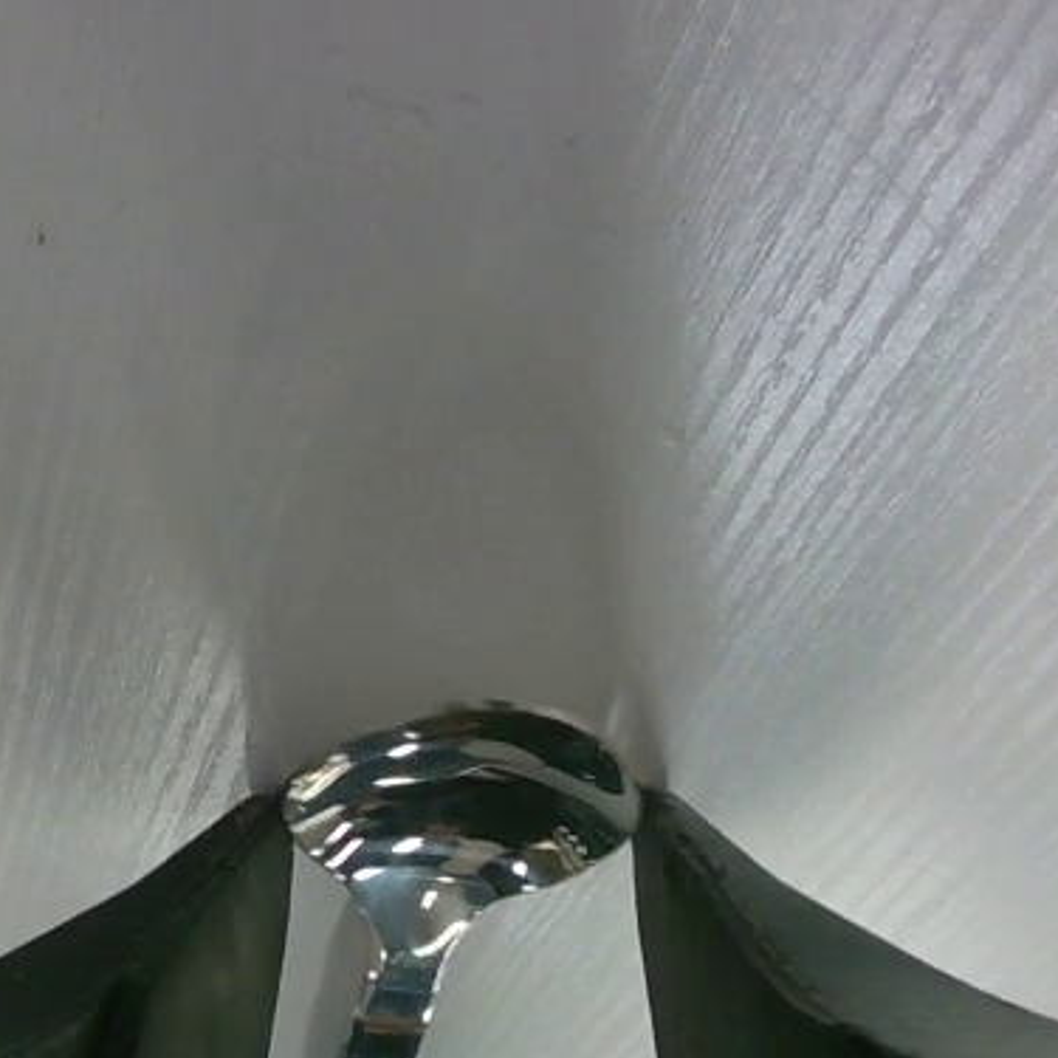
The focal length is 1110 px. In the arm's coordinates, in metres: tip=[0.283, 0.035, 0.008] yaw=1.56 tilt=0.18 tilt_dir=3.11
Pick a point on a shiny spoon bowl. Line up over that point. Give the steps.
Shiny spoon bowl: at (438, 813)
Where the gripper would land: (458, 817)
Error right in the picture ≈ -0.003 m
Error up in the picture ≈ 0.009 m
Picture right, in the arm's axes = (cos(yaw), sin(yaw)) = (cos(1.56), sin(1.56)) = (0.011, 1.000)
Picture up, in the arm's axes = (-sin(yaw), cos(yaw)) = (-1.000, 0.011)
Move = error right × picture right + error up × picture up = -0.003 × (0.011, 1.000) + 0.009 × (-1.000, 0.011) = (-0.009, -0.003) m
Goal = tip + move = (0.283, 0.035) + (-0.009, -0.003) = (0.274, 0.032) m
Length of the move = √((-0.009)² + (-0.003)²) = 0.009 m
Already lined up (within 0.02 m)? 0.009 < 0.02, so yes
